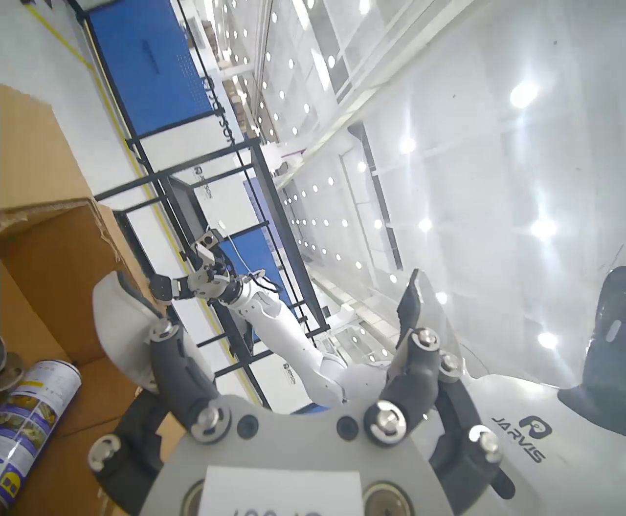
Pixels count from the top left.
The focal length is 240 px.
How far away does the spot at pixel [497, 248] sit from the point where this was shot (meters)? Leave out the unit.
4.31

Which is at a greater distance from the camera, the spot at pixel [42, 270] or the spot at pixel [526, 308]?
spot at pixel [526, 308]

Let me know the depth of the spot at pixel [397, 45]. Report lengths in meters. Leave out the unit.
4.99

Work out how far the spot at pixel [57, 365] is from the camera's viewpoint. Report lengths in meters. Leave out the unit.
0.27

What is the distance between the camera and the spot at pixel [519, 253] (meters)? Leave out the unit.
3.98

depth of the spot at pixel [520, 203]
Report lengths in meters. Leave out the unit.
3.82

